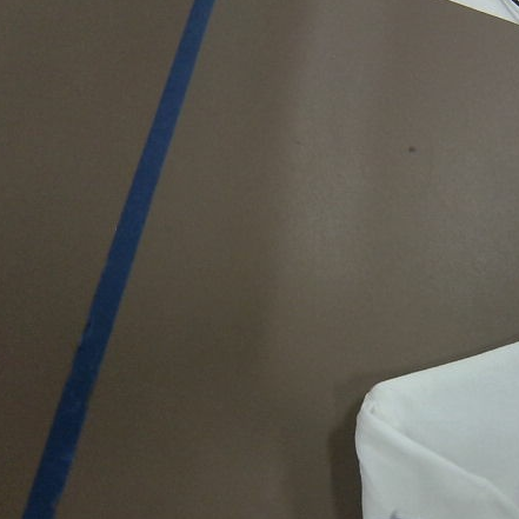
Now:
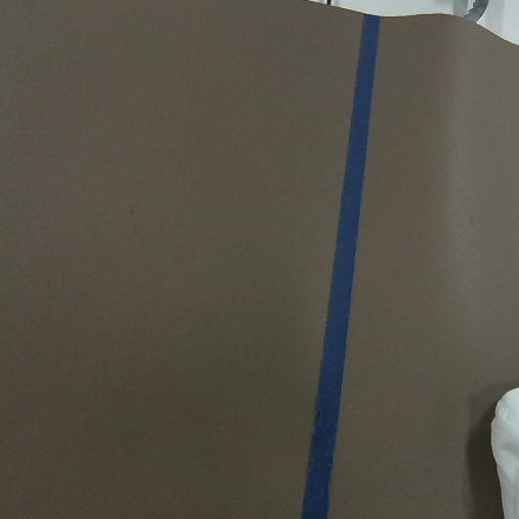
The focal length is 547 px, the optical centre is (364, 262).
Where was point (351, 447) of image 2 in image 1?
[120, 361]
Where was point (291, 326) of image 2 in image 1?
[73, 232]
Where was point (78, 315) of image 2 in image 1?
out of view
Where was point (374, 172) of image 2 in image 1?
[202, 84]
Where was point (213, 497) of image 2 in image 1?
out of view
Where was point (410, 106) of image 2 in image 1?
[255, 23]
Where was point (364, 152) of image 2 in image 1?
[194, 63]
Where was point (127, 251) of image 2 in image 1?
out of view
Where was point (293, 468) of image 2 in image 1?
[48, 378]
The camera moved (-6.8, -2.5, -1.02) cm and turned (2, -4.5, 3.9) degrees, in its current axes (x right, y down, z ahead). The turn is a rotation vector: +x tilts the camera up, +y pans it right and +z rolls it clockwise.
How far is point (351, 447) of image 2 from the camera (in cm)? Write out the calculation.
In image 1: (120, 361)
Lens distortion: small
Corrected for the turn = (120, 361) rotated by (-2, 4.5, -3.9) degrees = (176, 392)
Parallax in x = 176 - 351 = -175 px
Pixels from centre = 176 - 364 = -188 px
Depth = (focal length · move right - pixels from centre · move ahead) / parallax = (547 · (-6.8) - (-188) · (-1.02)) / (-175) = (-3719.6 - 191.76) / (-175) = -3911.36 / (-175) = 22.4 cm
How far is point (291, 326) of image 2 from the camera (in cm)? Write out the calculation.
In image 1: (73, 232)
Lens distortion: small
Corrected for the turn = (73, 232) rotated by (-2, 4.5, -3.9) degrees = (126, 270)
Parallax in x = 126 - 291 = -165 px
Pixels from centre = 126 - 364 = -238 px
Depth = (focal length · move right - pixels from centre · move ahead) / parallax = (547 · (-6.8) - (-238) · (-1.02)) / (-165) = (-3719.6 - 242.76) / (-165) = -3962.36 / (-165) = 24.0 cm
